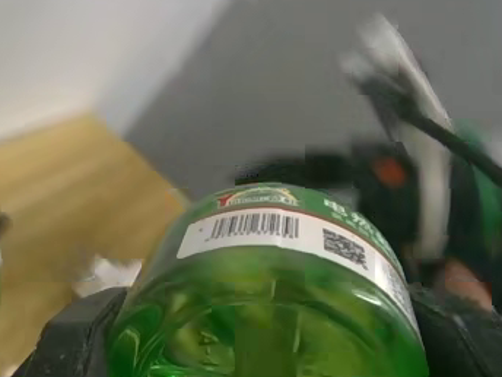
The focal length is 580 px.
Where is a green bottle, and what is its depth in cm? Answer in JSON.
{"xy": [269, 348], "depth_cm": 7.8}
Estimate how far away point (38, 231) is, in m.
0.41
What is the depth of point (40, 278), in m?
0.38
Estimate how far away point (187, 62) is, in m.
0.75
